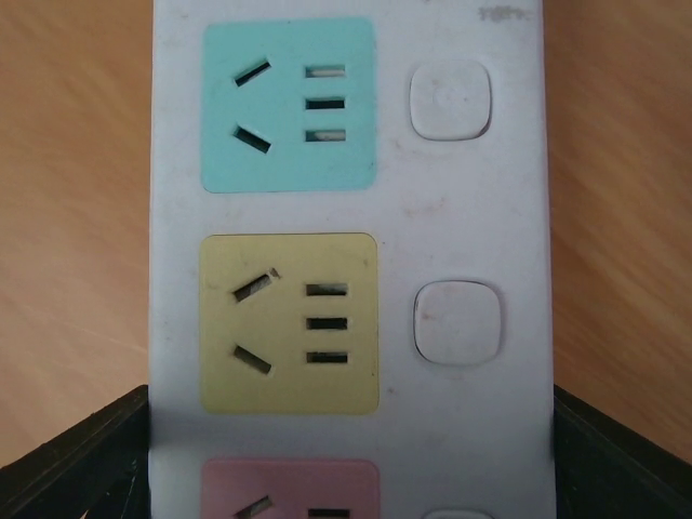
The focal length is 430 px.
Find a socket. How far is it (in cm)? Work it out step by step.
Pixel: (289, 300)
Endpoints: (289, 235), (289, 413)
Span in pixels = 413 - 235 = 178 px
Real span ≈ 3.3 cm
Distance from the camera = focal length × real span / span in pixels = 430 × 3.3 / 178 = 8.0 cm
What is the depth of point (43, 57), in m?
0.119
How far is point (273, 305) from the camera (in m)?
0.081
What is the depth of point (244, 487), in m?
0.079
